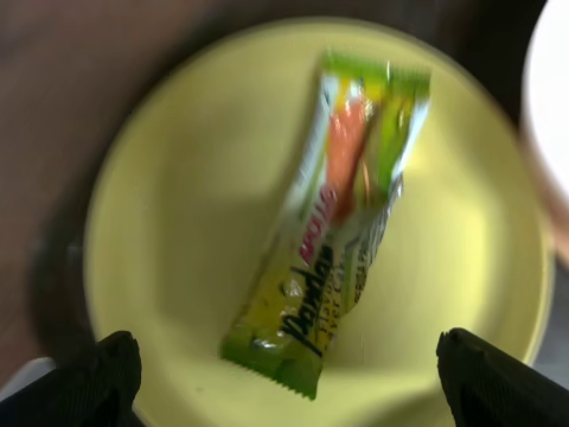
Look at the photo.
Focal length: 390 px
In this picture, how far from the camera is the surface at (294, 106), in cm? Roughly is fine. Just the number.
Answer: 18
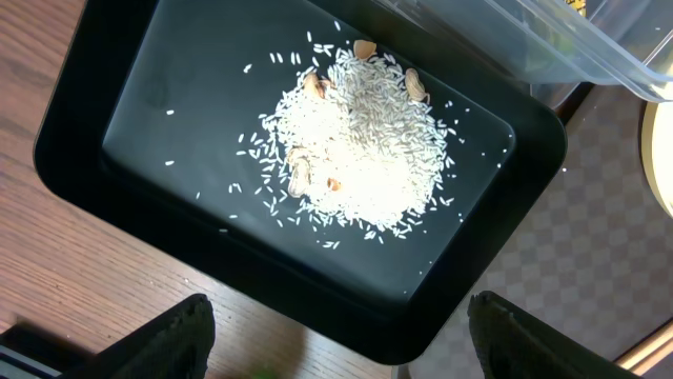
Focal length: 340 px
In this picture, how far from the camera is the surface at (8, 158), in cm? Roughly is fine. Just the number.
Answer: 24
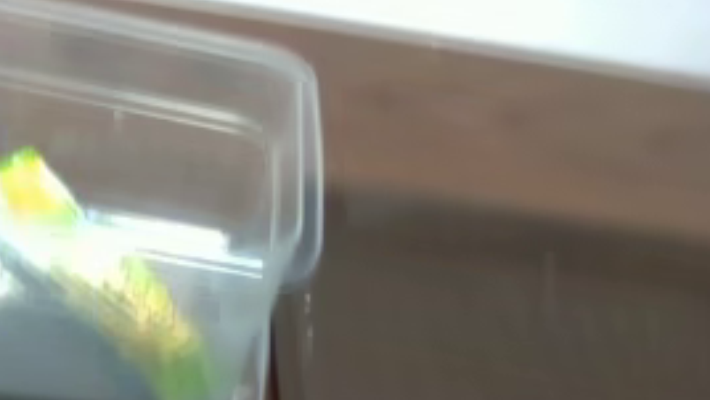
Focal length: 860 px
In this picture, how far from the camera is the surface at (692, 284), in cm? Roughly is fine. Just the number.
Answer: 49
